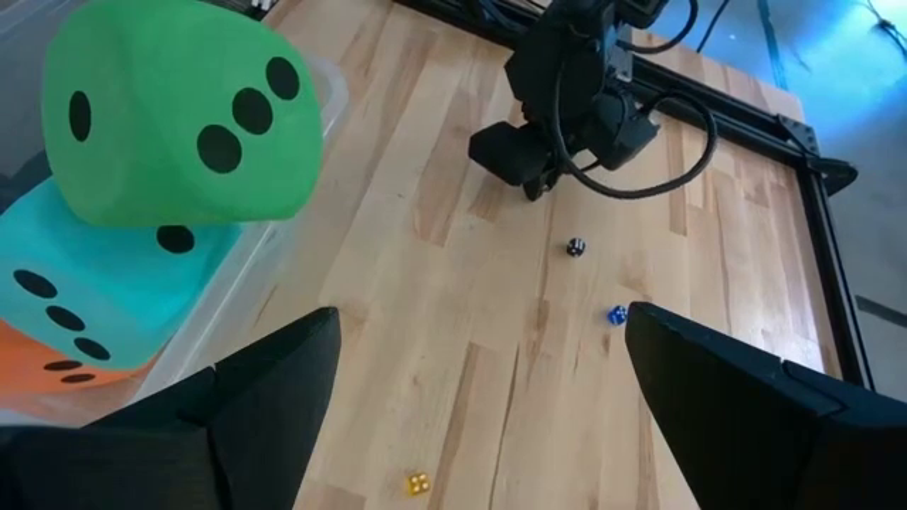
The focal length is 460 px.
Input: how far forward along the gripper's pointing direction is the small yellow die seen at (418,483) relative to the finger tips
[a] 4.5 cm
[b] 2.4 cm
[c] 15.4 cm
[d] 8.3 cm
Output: c
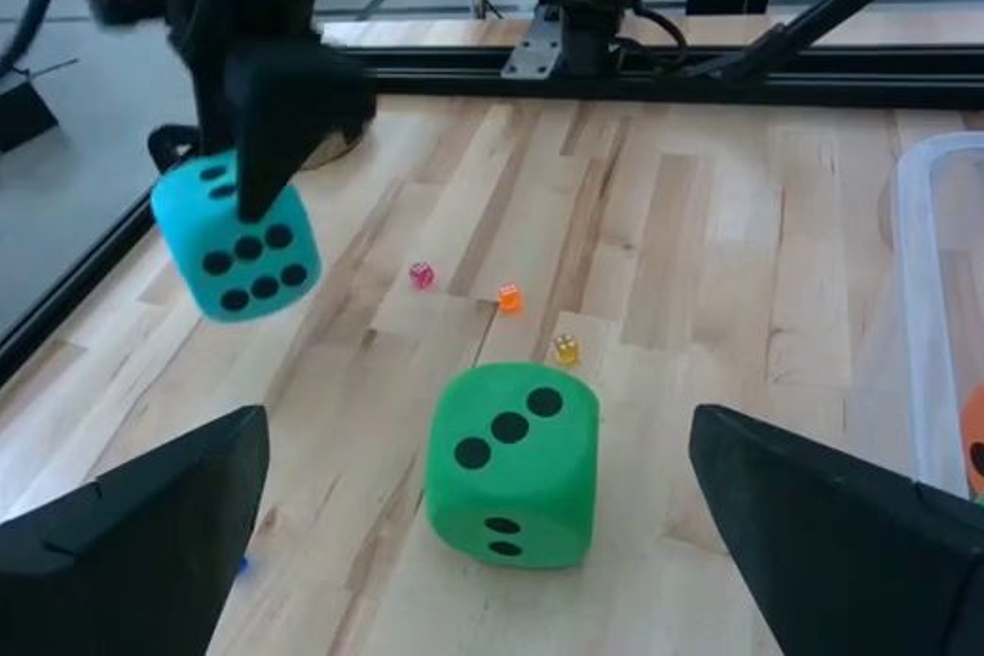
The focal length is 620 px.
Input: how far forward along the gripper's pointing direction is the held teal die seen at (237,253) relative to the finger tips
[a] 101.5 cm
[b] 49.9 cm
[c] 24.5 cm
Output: c
